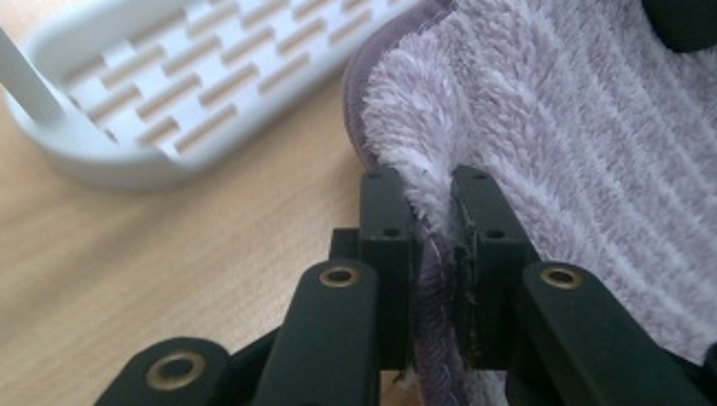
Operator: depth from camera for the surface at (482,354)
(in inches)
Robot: Maybe 3.2 inches.
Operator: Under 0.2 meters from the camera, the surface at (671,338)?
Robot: yes
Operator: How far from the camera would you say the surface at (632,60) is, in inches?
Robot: It's roughly 5.0 inches from the lens.
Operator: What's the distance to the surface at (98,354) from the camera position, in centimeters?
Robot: Looks like 11.9 centimeters.
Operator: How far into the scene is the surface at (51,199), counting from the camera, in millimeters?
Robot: Roughly 139 millimeters.
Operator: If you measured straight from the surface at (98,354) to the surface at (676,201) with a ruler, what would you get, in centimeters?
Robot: I get 15.5 centimeters.
